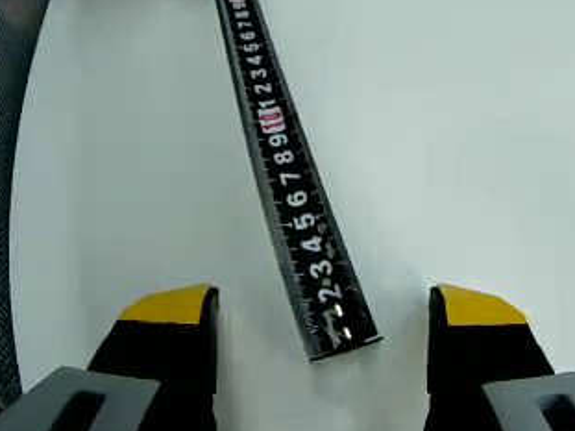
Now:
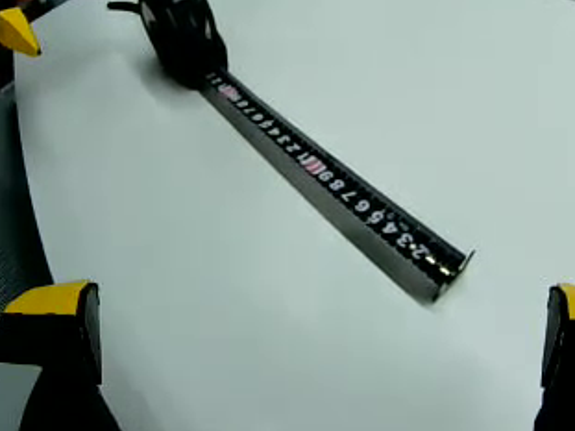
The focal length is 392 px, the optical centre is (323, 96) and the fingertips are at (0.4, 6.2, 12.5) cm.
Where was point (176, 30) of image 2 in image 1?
out of view
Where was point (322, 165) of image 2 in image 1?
[282, 124]
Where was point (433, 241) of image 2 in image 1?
[351, 288]
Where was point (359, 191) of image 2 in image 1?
[304, 177]
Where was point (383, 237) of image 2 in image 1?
[295, 255]
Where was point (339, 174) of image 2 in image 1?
[293, 144]
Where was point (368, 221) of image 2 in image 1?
[291, 223]
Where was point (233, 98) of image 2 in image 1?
[236, 6]
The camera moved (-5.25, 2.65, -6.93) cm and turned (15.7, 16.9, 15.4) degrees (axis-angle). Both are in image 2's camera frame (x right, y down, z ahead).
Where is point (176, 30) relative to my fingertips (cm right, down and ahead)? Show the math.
Same point in image 1: out of view, so can't triangulate
Estimated depth ≈ 27.4 cm
Right of the camera ≈ -10.9 cm
Down from the camera ≈ -4.9 cm
Offset = (right, down, depth) − fingertips = (-10.9, -4.9, 27.4) − (0.4, 6.2, 12.5) = (-11.3, -11.1, 14.9) cm
Between the fingers? no
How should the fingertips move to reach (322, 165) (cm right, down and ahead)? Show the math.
Same point in image 1: (282, 124)
Lens distortion: small
With the camera's turn undone = (282, 124) rotated by (-15.7, -16.9, -15.4) degrees = (178, 272)
Disparity in x = 178 − 322 = -144 px
Pixels from centre = 178 − 323 = -145 px
Depth = (focal length × move right − pixels from centre × move ahead) ÷ disparity = (392 × (-5.25) − (-145) × (-6.93)) ÷ (-144) = (-2058 − 1004.85) ÷ (-144) = -3062.85 ÷ (-144) = 21.3 cm
Right of the camera = (x − centre x) × depth ÷ focal length = (322 − 323) × 21.3 ÷ 392 = -0.1 cm
Down from the camera = (y − centre y) × depth ÷ focal length = (165 − 96) × 21.3 ÷ 392 = 3.7 cm
Offset = (right, down, depth) − fingertips = (-0.1, 3.7, 21.3) − (0.4, 6.2, 12.5) = (-0.5, -2.5, 8.8) cm
Between the fingers? no
